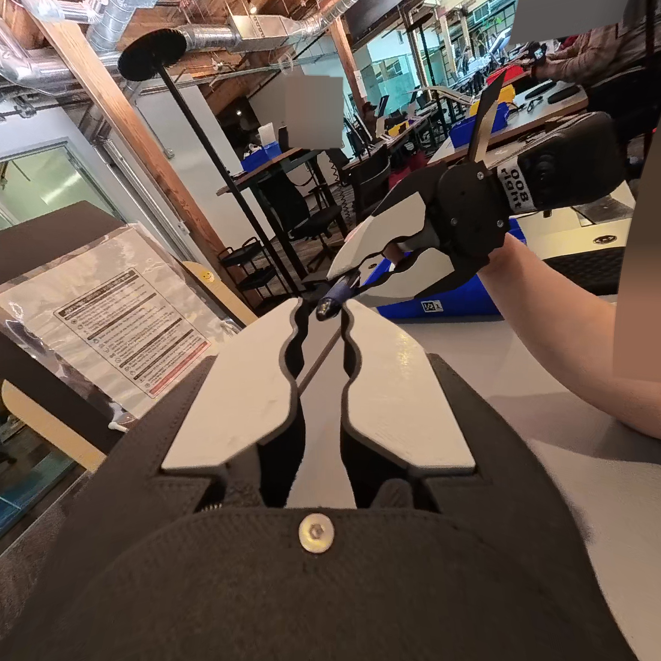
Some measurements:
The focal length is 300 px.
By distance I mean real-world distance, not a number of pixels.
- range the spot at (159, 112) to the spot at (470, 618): 6.31 m.
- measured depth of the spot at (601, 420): 0.36 m.
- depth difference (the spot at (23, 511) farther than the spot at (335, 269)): 2.00 m.
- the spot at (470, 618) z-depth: 0.04 m.
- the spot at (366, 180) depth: 1.23 m.
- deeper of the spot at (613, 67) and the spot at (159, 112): The spot at (159, 112).
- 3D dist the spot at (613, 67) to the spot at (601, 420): 2.05 m.
